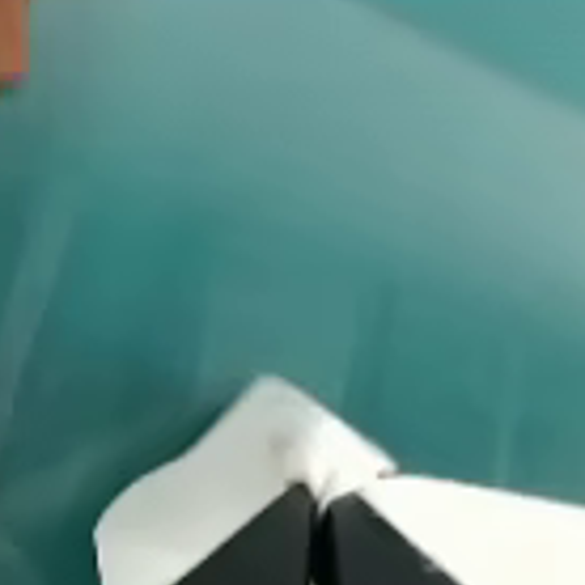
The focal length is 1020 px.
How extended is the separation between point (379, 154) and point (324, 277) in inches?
3.70

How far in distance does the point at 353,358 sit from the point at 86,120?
0.650ft

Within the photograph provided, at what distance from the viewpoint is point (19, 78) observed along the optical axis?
0.538 m

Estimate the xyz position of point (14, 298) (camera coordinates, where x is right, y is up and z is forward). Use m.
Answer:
(-0.137, -0.003, 0.509)

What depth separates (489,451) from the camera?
2.017 feet

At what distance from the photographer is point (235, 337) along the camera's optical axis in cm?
56.1

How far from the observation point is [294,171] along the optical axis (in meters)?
0.606

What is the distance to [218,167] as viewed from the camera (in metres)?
0.581

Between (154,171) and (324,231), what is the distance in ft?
0.352

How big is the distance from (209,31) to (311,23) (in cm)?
7.1

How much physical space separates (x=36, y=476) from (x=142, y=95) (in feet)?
0.706

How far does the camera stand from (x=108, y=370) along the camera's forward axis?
0.523 m

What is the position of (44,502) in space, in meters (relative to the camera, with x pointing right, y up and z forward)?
(-0.120, -0.102, 0.492)

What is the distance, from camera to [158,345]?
0.539m

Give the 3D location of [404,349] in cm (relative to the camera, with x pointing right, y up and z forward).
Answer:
(6.7, -3.4, 60.8)

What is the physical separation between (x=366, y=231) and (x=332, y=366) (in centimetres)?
9.0

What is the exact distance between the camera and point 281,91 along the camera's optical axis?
2.014ft

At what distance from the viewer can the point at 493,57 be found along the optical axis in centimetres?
70.0
